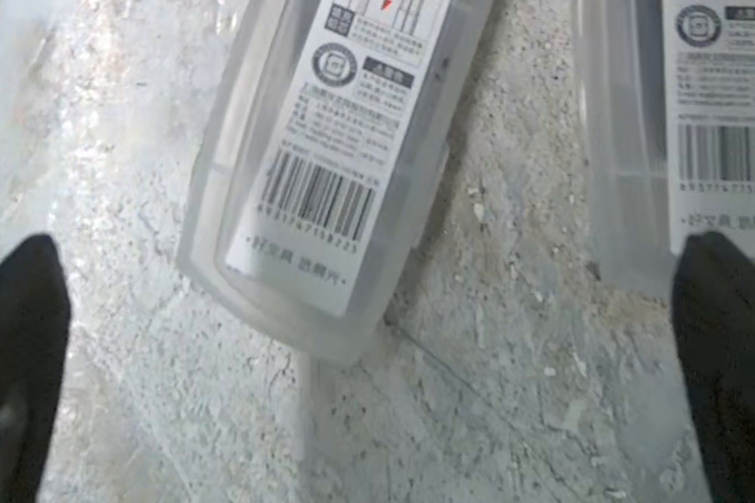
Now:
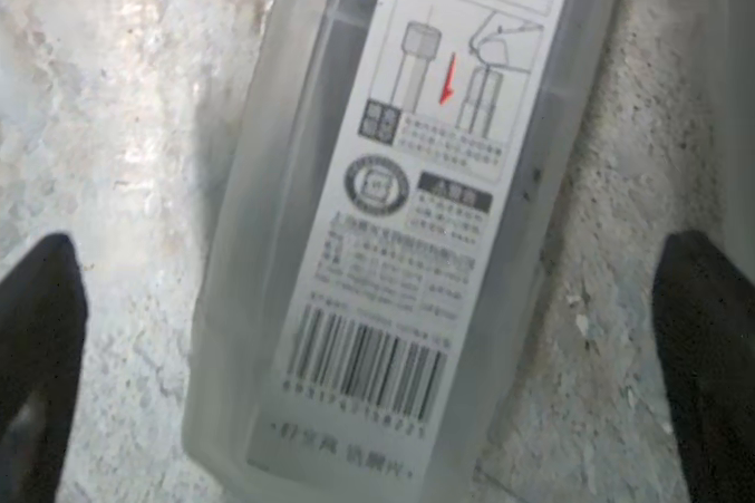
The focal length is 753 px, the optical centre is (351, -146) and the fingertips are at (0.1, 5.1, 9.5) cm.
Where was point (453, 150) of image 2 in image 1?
[389, 42]
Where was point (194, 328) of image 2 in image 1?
[190, 184]
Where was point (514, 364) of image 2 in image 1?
[424, 226]
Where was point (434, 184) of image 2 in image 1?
[374, 66]
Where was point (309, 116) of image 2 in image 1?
[289, 20]
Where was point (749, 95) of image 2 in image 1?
[595, 28]
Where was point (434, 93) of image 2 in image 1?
[378, 2]
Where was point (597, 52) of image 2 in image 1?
out of view
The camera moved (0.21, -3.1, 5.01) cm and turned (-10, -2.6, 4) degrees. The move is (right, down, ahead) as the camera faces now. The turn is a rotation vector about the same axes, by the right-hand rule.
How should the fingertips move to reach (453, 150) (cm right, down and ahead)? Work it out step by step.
Same point in image 1: (389, 42)
Lens distortion: small
Corrected for the turn = (389, 42) rotated by (10, 2.6, -4) degrees = (430, -97)
Parallax in y = -97 - 150 = -247 px
Pixels from centre = -97 - (-146) = 49 px
Depth = (focal length * move down - pixels from centre * move ahead) / parallax = (753 * (-3.1) - 49 * 5.01) / (-247) = (-2334.3 - 245.49) / (-247) = -2579.79 / (-247) = 10.4 cm
Right of the camera ~ 1.4 cm
Down from the camera ~ 3.8 cm
Offset = (right, down, depth) - fingertips = (1.4, 3.8, 10.4) - (0.1, 5.1, 9.5) = (1.3, -1.3, 0.9) cm
Between the fingers? maybe
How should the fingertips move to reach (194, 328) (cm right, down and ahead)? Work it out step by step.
Same point in image 1: (190, 184)
Lens distortion: small
Corrected for the turn = (190, 184) rotated by (10, 2.6, -4) degrees = (251, 44)
Parallax in y = 44 - 328 = -284 px
Pixels from centre = 44 - (-146) = 190 px
Depth = (focal length * move down - pixels from centre * move ahead) / parallax = (753 * (-3.1) - 190 * 5.01) / (-284) = (-2334.3 - 951.9) / (-284) = -3286.2 / (-284) = 11.6 cm
Right of the camera ~ -2.4 cm
Down from the camera ~ 6.9 cm
Offset = (right, down, depth) - fingertips = (-2.4, 6.9, 11.6) - (0.1, 5.1, 9.5) = (-2.5, 1.8, 2.1) cm
Between the fingers? no
